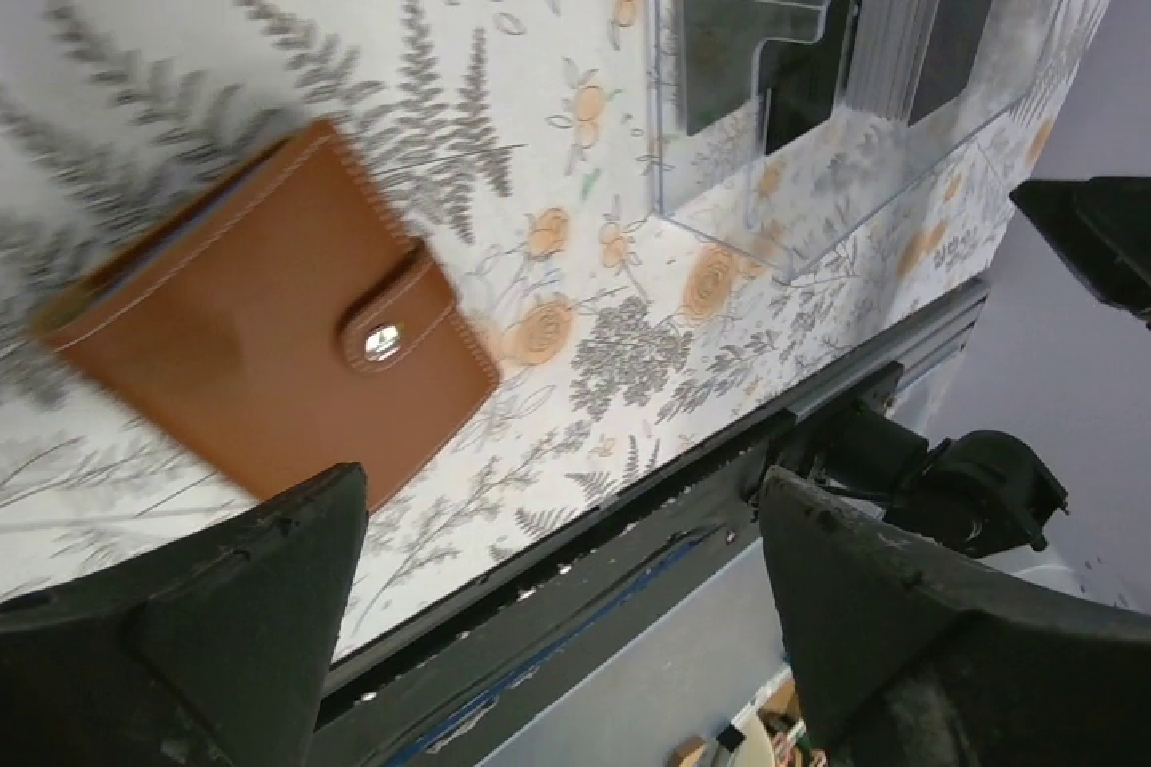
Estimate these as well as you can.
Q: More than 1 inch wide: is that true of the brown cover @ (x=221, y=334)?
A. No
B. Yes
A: B.
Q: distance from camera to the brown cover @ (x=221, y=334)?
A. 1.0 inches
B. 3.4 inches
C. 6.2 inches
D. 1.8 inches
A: C.
